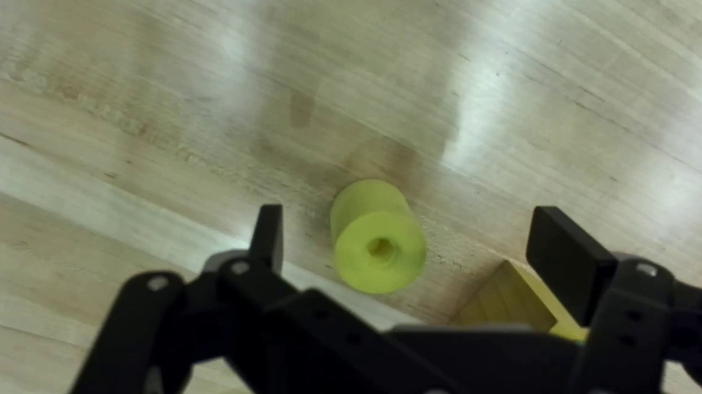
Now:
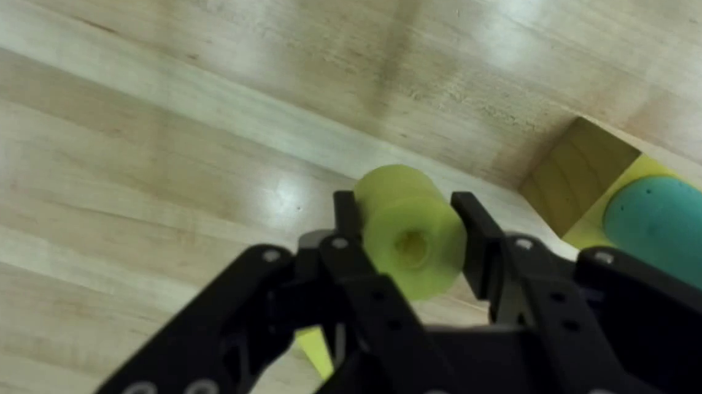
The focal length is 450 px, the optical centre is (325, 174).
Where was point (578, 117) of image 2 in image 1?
[505, 261]
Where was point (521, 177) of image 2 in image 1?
[448, 314]
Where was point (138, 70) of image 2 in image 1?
[51, 184]
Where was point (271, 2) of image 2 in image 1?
[196, 129]
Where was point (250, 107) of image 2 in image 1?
[168, 228]
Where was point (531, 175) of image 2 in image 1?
[458, 313]
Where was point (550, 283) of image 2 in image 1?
on the gripper
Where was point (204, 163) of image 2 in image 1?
[115, 281]
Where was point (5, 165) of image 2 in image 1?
out of view
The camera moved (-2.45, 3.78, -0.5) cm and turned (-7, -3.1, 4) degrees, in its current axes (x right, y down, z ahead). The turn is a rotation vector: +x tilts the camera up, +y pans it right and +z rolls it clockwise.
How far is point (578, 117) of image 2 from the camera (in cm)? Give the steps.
In image 1: (505, 261)
Lens distortion: small
With the camera's turn undone = (505, 261) rotated by (7, 3.1, -4) degrees = (535, 193)
Shift in y = 193 - 117 = 76 px
Pixels from centre = 193 - 174 = 19 px
Depth = (focal length * move down - pixels from centre * move ahead) / shift = (450 * 3.78 - 19 * (-0.5)) / 76 = (1701 - (-9.5)) / 76 = 1710.5 / 76 = 22.5 cm
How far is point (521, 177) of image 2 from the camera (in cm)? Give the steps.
In image 1: (448, 314)
Lens distortion: small
With the camera's turn undone = (448, 314) rotated by (7, 3.1, -4) degrees = (478, 248)
Shift in y = 248 - 177 = 71 px
Pixels from centre = 248 - 174 = 74 px
Depth = (focal length * move down - pixels from centre * move ahead) / shift = (450 * 3.78 - 74 * (-0.5)) / 71 = (1701 - (-37)) / 71 = 1738 / 71 = 24.5 cm
